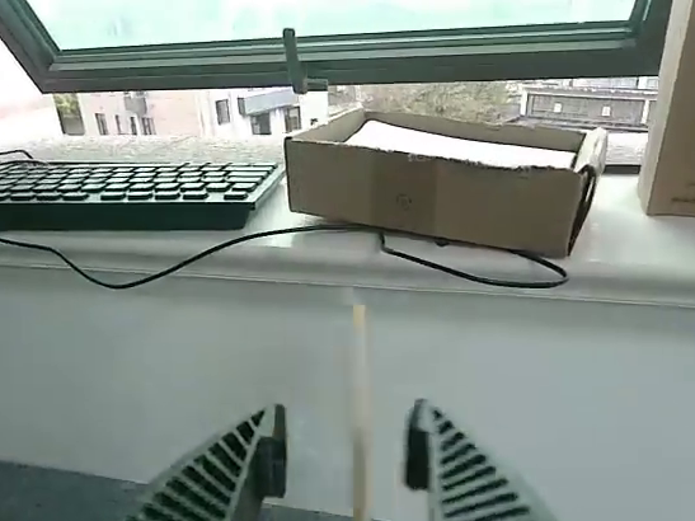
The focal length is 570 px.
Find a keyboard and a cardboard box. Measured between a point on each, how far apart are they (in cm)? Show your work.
Keyboard: pixel (84, 191), depth: about 44.6 cm
Cardboard box: pixel (440, 177), depth: about 34.3 cm
Gap across the image: about 25.6 cm
Depth gap = 44.6 - 34.3 = 10.3 cm
Straight-line distance = sqrt(gap across the image^2 + depth gap^2) = sqrt(25.6^2 + 10.3^2) = 27.6 cm
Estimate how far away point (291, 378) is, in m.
0.458
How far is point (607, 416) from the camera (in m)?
0.401
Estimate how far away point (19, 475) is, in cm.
59.4
